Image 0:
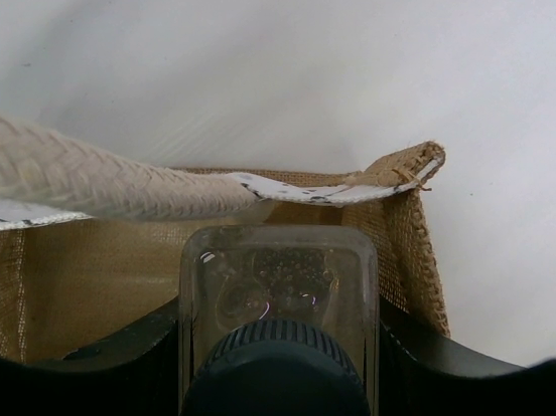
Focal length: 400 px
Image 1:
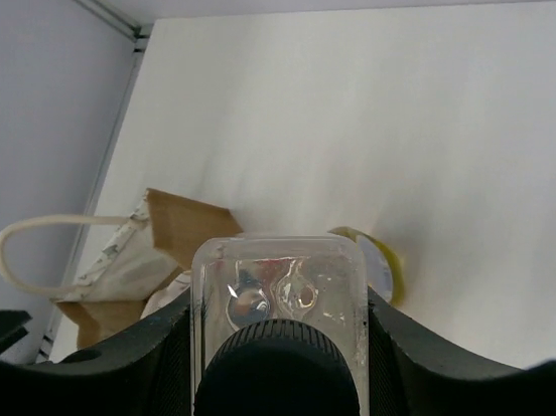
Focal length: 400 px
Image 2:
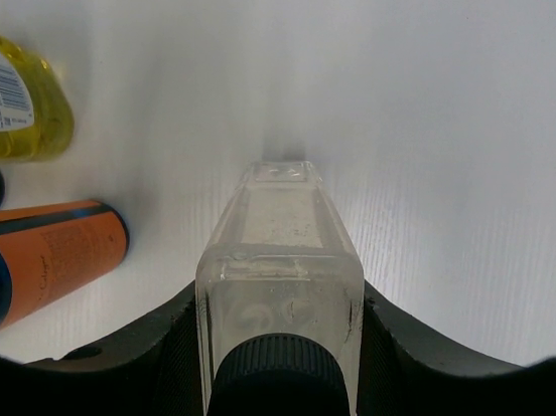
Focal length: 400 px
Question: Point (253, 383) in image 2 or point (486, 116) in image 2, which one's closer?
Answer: In the depth comparison of point (486, 116) in image 2 and point (253, 383) in image 2, the closer one is point (253, 383) in image 2.

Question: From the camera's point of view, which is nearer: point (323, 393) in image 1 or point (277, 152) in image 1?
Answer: Out of point (323, 393) in image 1 and point (277, 152) in image 1, closest to the camera is point (323, 393) in image 1.

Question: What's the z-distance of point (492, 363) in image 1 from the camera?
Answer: Measured from the camera, point (492, 363) in image 1 is 6.5 centimetres away.

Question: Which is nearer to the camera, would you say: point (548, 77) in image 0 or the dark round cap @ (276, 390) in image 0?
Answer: The nearer to the camera, of point (548, 77) in image 0 and the dark round cap @ (276, 390) in image 0, is the dark round cap @ (276, 390) in image 0.

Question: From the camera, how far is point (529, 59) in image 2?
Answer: Along the camera's viewing axis, point (529, 59) in image 2 is 27.3 centimetres out.

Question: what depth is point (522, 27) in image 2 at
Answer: In camera coordinates, point (522, 27) in image 2 has a depth of 27.2 centimetres.

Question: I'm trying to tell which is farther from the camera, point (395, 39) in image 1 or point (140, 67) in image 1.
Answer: Between point (395, 39) in image 1 and point (140, 67) in image 1, the greater distance from the camera belongs to point (140, 67) in image 1.

